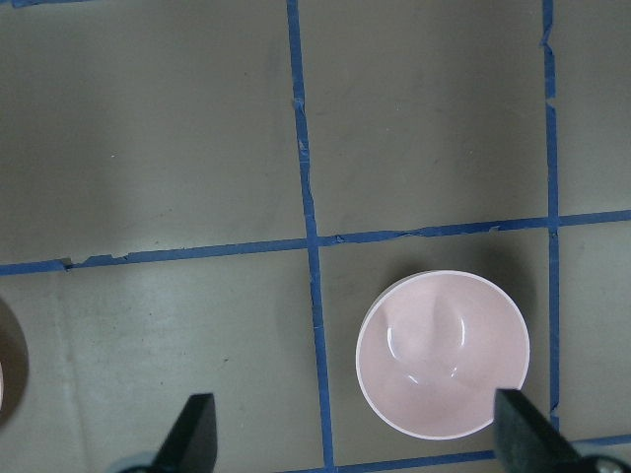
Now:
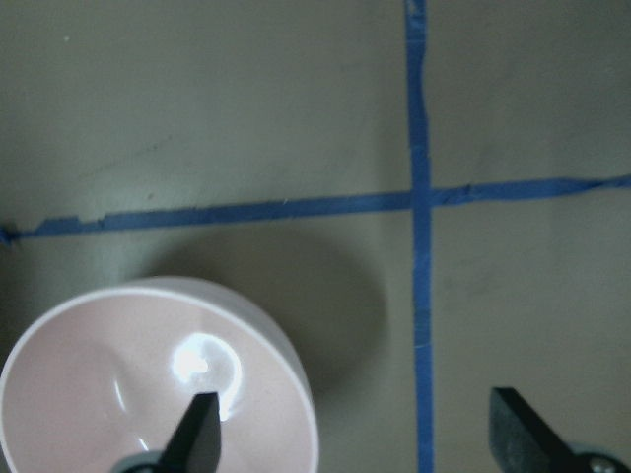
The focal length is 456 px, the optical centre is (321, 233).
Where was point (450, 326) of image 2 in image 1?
[330, 316]
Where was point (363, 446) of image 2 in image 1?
[283, 396]
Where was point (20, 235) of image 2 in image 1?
[73, 265]
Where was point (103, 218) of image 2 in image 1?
[127, 255]
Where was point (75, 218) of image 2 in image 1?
[109, 255]
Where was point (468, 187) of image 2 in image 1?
[336, 236]
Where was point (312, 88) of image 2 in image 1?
[250, 184]
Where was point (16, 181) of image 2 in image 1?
[74, 234]
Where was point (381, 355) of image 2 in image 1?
[292, 335]
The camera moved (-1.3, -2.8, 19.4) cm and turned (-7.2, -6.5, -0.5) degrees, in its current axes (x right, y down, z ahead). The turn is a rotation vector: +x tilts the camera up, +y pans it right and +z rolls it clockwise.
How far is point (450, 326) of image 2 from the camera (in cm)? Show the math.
In image 1: (330, 316)
Lens distortion: small
Corrected for the turn = (330, 316) rotated by (7.2, 6.5, 0.5) degrees = (381, 259)
Shift in x = 381 − 450 = -69 px
Pixels from centre = 381 − 321 = 60 px
Depth = (focal length × move right − pixels from centre × move ahead) ÷ shift = (456 × (-1.3) − 60 × 19.4) ÷ (-69) = (-592.8 − 1164) ÷ (-69) = -1756.8 ÷ (-69) = 25.5 cm
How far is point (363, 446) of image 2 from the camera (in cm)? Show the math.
In image 1: (283, 396)
Lens distortion: small
Corrected for the turn = (283, 396) rotated by (7.2, 6.5, 0.5) degrees = (334, 333)
Shift in y = 333 − 446 = -113 px
Pixels from centre = 333 − 233 = 100 px
Depth = (focal length × move down − pixels from centre × move ahead) ÷ shift = (456 × (-2.8) − 100 × 19.4) ÷ (-113) = (-1276.8 − 1940) ÷ (-113) = -3216.8 ÷ (-113) = 28.5 cm
